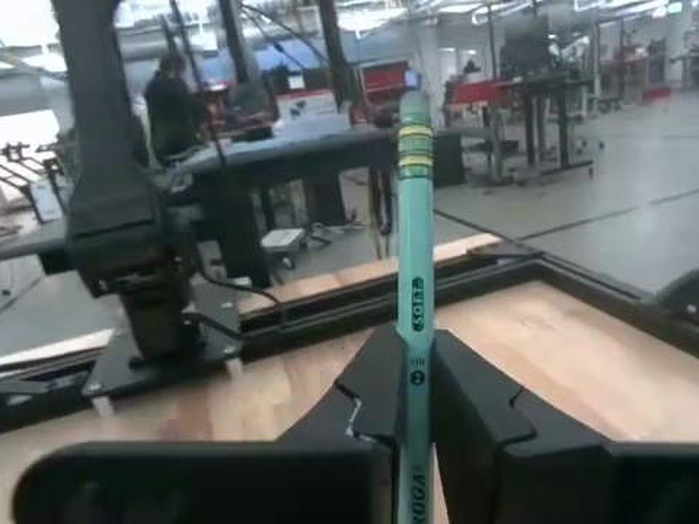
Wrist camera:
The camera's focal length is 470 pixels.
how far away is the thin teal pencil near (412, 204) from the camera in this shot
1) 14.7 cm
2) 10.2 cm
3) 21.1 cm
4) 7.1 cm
2
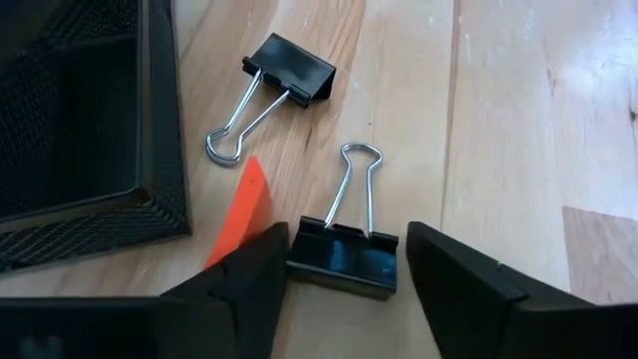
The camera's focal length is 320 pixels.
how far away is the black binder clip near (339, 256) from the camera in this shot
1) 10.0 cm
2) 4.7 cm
1
